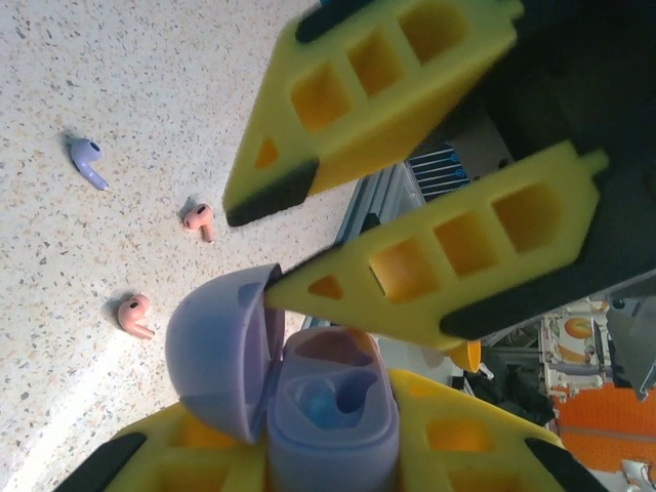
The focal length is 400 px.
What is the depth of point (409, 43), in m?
0.077
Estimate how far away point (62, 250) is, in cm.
22.9
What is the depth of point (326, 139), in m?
0.073
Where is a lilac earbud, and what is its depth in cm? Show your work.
Location: (85, 151)
Edges: (82, 139), (92, 184)
Size in the image = √((92 - 82)² + (184 - 139)²) = 46 px
Physical size ≈ 2.7 cm
Distance from the camera = focal length · physical size / size in the image = 400 · 2.7 / 46 = 23.5 cm
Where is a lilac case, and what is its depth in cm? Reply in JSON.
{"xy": [324, 399], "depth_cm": 6.6}
